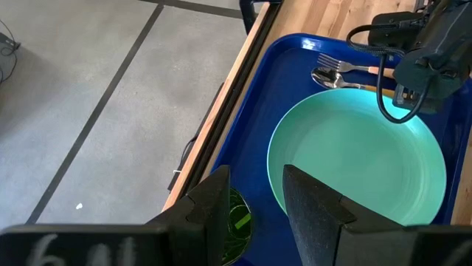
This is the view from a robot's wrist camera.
For the TCP to reach the cup at pixel x=237, y=222, what translation is needed in the TCP frame? (Unit: centimeters) -> 1.0 centimetres left, then 12.4 centimetres down, then 11.7 centimetres forward
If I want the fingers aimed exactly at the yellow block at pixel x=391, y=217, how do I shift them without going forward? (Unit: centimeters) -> I can't find the yellow block in this picture.
